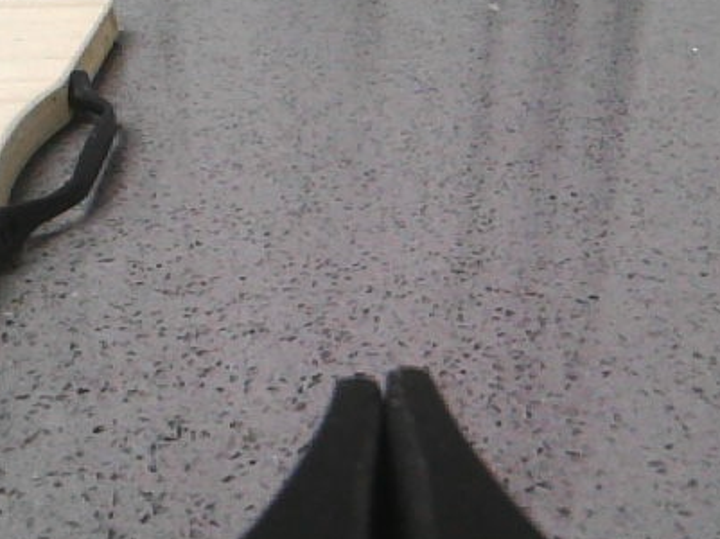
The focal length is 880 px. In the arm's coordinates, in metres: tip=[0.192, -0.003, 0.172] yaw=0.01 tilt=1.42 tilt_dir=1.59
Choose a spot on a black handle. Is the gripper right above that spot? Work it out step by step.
Black handle: pixel (4, 227)
Spot straight below the gripper: below the picture
Offset right in the picture ≈ -0.110 m
Offset up in the picture ≈ 0.128 m
Picture right, in the arm's axes = (cos(yaw), sin(yaw)) = (cos(0.01), sin(0.01)) = (1.000, 0.010)
Picture up, in the arm's axes = (-sin(yaw), cos(yaw)) = (-0.010, 1.000)
Move = offset right * picture right + offset up * picture up = -0.110 * (1.000, 0.010) + 0.128 * (-0.010, 1.000) = (-0.111, 0.127) m
New position = tip + move = (0.192, -0.003) + (-0.111, 0.127) = (0.081, 0.124) m
Length of the move = sqrt((-0.111)^2 + 0.127^2) = 0.169 m
Lined up (within 0.02 m)? 0.169 >= 0.02, so no
